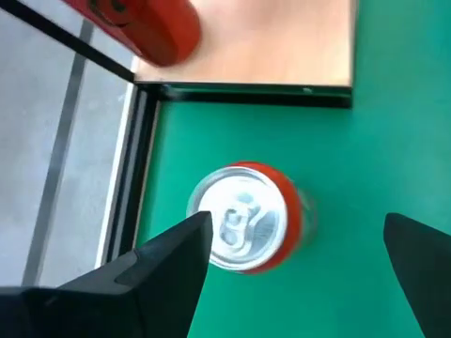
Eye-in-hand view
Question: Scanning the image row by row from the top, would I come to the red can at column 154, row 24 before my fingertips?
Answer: yes

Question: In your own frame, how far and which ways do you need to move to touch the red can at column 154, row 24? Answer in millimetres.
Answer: 95 mm left / 80 mm up / 143 mm forward

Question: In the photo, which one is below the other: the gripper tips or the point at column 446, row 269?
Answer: the point at column 446, row 269

